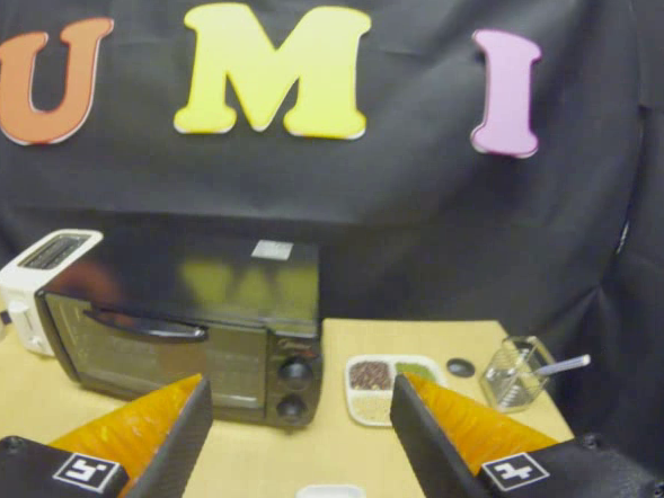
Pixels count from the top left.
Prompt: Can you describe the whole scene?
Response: A black toaster oven sits on a light tabletop next to a white appliance, with a divided white dish, a small dark disc and a see-through metal holder to the right. Behind them hangs a dark cloth with large colourful letters on it. Two orange gripper fingers reach in from the bottom of the view.

Prompt: Find out if the black toaster oven seen at (187, 344) is farther than 0.76 meters from the camera
Yes or no?
Response: no

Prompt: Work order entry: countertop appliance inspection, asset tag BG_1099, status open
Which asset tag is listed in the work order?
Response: BG_1099

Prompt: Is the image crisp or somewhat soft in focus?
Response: Somewhat soft and blurry

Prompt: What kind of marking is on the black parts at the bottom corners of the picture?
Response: Square black-and-white marker patterns

